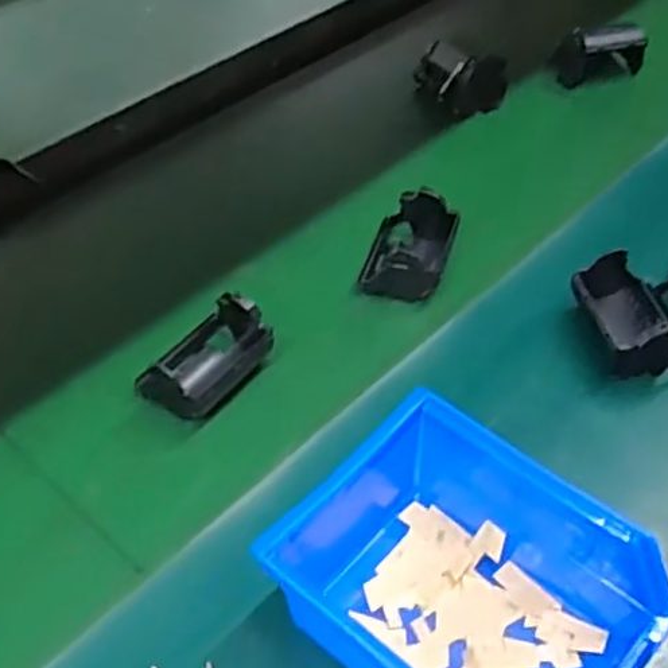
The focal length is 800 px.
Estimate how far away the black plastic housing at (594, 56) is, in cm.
67.4
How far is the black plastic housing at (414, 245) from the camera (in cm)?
52.0
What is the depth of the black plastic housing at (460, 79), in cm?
66.0
